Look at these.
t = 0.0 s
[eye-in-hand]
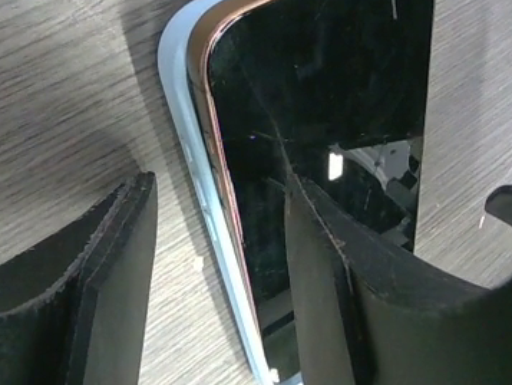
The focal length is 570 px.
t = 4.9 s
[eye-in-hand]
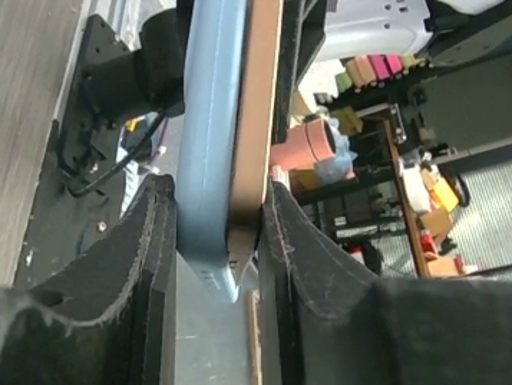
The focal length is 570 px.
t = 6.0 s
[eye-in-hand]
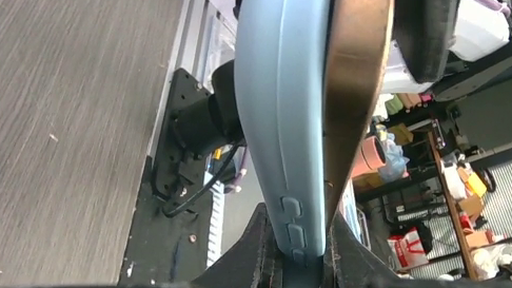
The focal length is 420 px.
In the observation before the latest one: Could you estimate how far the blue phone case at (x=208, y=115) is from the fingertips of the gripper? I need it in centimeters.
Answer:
It's 2.6 cm.
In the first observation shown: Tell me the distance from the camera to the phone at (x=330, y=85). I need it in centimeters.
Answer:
Roughly 14.9 cm from the viewpoint.
